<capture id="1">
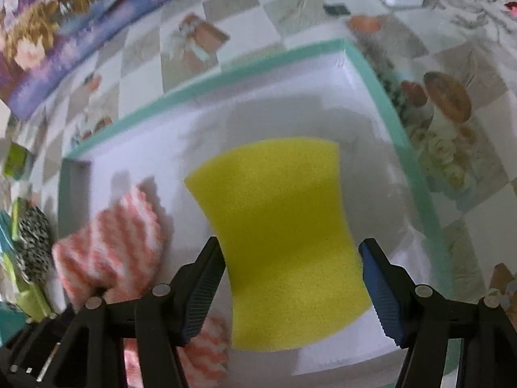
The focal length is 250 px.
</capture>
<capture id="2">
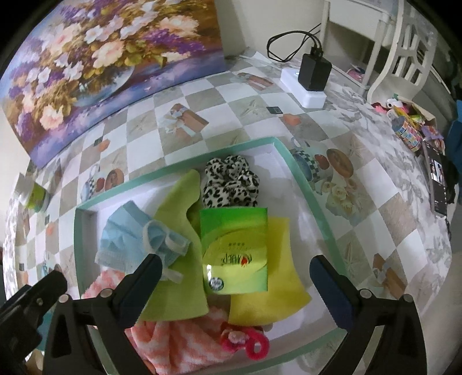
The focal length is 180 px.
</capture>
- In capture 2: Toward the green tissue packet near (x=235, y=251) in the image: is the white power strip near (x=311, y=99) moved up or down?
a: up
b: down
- b
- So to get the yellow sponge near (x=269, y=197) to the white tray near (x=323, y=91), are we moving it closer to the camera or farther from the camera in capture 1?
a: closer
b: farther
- b
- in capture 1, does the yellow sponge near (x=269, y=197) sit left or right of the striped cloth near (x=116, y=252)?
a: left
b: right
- b
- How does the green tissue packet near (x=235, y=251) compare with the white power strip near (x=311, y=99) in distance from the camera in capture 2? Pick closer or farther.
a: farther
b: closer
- b
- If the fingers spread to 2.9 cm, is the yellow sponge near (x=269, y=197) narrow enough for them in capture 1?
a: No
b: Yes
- a
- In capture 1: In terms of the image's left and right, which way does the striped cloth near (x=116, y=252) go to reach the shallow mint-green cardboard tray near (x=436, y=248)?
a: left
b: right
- b
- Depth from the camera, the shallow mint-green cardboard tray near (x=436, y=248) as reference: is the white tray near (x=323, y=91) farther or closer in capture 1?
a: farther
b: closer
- a
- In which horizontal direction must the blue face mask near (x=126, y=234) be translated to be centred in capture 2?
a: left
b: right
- b
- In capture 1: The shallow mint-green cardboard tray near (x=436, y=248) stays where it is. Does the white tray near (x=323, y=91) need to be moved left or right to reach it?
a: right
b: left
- a
